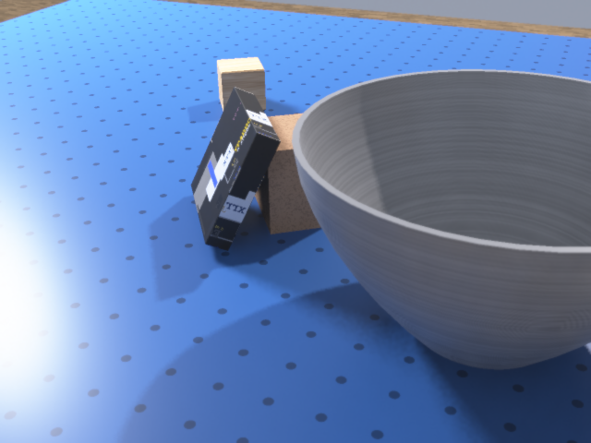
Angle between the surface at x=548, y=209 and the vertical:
35°
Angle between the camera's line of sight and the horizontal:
30°
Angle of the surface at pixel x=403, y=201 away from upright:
35°
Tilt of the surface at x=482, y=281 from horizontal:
71°
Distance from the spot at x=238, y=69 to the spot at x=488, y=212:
14.3 in
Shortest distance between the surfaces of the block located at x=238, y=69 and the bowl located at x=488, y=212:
11.7 in
